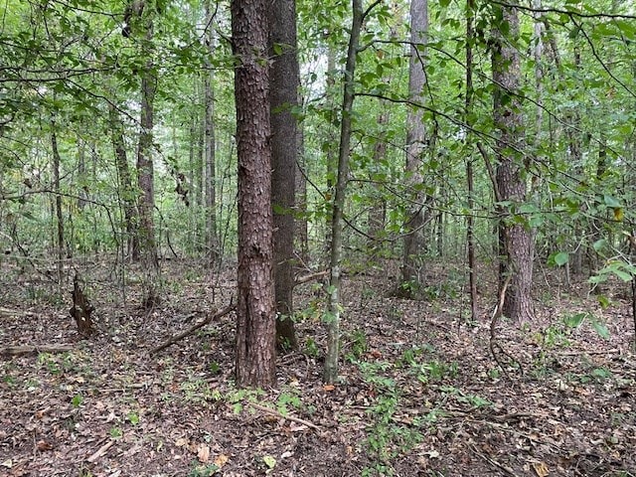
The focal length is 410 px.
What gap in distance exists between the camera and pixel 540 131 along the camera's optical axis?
6.35m

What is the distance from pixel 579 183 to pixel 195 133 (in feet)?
34.9

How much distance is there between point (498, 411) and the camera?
11.8 feet

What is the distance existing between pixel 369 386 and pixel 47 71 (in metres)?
3.83

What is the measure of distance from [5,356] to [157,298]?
2.16 m

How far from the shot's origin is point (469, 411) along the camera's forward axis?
3.57 metres

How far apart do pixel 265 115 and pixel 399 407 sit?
2.83 meters

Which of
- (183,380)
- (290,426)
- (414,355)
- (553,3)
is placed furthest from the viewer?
(553,3)

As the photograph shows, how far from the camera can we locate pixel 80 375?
13.3ft

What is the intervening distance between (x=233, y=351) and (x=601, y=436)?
11.3ft

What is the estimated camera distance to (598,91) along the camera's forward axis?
242 inches

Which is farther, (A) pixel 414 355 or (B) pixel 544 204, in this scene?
(A) pixel 414 355

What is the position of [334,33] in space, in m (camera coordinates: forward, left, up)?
(3.81, -0.15, 1.90)

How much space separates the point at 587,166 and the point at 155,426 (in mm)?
7342

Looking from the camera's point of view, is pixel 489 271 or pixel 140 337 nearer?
pixel 140 337

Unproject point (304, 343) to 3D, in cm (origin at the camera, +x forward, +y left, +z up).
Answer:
(477, 16, -121)

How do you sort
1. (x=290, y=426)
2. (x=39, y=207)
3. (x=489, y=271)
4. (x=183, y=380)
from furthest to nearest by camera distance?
1. (x=489, y=271)
2. (x=39, y=207)
3. (x=183, y=380)
4. (x=290, y=426)

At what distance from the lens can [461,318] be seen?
6199mm

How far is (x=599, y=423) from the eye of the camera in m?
3.46

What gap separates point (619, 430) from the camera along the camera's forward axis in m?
3.32

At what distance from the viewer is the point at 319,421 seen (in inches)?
135

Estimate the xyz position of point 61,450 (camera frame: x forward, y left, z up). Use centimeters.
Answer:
(299, 187, -154)

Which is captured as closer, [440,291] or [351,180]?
[351,180]
